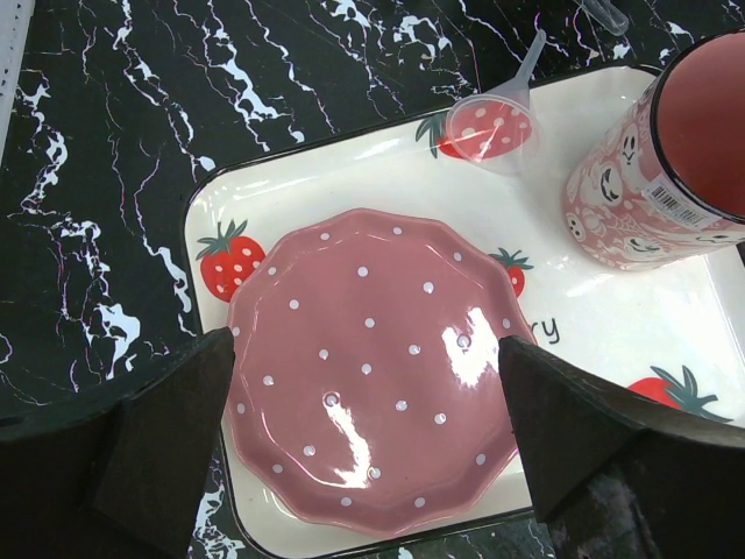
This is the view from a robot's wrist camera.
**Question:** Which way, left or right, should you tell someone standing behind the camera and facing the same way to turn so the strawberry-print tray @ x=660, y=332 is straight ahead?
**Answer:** right

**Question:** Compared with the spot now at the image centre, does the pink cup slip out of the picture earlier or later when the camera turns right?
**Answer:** later

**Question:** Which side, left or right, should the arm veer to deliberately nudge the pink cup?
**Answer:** right

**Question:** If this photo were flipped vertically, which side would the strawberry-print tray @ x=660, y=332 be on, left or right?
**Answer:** right

